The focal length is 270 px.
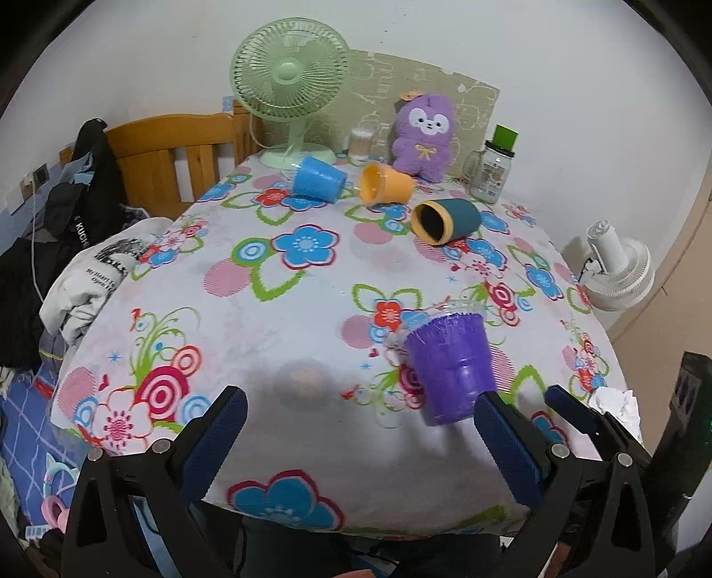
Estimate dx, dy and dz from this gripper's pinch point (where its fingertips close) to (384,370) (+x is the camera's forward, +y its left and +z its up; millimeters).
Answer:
(99, -22, -17)

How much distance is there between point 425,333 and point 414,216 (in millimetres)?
241

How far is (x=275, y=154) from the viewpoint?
1.665 feet

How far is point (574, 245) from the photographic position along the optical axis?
28.69 inches

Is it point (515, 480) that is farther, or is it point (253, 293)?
point (253, 293)

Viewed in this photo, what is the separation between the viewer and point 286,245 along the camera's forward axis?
0.324 metres

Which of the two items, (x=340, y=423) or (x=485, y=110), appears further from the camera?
(x=485, y=110)

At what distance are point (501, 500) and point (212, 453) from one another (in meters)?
0.211

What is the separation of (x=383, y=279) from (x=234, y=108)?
604 mm

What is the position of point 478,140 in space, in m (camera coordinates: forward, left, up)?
(0.557, -0.309, 0.437)

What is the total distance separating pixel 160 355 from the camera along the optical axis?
197 millimetres

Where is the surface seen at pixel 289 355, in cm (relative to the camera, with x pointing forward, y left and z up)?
(22.5, 5.8, -3.9)

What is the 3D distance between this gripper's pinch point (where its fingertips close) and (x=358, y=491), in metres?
0.095

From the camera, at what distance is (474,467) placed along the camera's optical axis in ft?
0.582

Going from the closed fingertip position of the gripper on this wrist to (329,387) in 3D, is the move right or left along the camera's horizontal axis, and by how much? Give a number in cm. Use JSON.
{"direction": "left", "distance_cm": 2.3}

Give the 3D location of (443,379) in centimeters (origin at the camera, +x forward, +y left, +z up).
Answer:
(18.5, -6.1, -5.0)

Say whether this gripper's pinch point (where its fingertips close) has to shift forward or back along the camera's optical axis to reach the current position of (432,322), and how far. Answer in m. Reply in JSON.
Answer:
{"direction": "forward", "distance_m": 0.063}

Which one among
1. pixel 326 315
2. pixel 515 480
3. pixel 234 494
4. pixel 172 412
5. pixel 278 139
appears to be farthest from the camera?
pixel 278 139

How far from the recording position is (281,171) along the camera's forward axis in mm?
488

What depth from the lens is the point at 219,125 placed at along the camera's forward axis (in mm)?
516

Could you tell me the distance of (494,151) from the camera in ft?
1.510

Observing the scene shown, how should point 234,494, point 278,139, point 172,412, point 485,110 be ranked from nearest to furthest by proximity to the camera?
point 234,494 < point 172,412 < point 485,110 < point 278,139

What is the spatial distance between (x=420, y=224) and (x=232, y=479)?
38.7 cm

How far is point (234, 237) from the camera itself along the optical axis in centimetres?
32.2

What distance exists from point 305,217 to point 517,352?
1.079ft

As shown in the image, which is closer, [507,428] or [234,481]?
[507,428]

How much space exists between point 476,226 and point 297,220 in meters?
0.274
